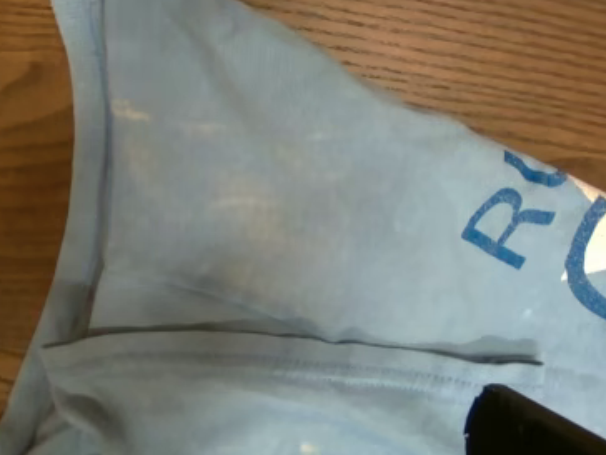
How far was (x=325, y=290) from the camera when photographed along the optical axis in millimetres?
224

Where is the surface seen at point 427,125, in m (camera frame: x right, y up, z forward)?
(0.047, 0.040, 0.222)

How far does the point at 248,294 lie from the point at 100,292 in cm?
6.1

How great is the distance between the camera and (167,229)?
0.705 ft

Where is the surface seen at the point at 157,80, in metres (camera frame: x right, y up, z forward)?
(-0.057, 0.057, 0.203)

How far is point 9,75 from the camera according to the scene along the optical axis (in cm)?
19.4

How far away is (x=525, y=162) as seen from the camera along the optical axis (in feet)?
0.76

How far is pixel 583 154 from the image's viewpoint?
0.24m

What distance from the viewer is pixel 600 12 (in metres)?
0.23

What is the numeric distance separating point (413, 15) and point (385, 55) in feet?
0.06

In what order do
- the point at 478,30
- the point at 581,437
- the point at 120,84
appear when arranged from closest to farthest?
the point at 581,437 → the point at 120,84 → the point at 478,30

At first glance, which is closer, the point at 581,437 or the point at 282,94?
the point at 581,437

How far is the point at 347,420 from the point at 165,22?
17.3cm

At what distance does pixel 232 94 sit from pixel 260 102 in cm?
1.2

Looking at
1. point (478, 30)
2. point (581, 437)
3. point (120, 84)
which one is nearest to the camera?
point (581, 437)

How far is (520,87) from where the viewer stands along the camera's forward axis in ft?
0.75

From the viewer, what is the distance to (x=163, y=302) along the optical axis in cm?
22.0

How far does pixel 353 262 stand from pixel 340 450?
3.23 inches

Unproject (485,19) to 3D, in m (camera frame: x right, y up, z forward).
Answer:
(0.070, 0.082, 0.222)

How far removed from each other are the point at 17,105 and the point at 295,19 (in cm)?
11.4

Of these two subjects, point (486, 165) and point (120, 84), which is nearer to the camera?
point (120, 84)

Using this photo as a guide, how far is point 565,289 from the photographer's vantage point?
0.24m
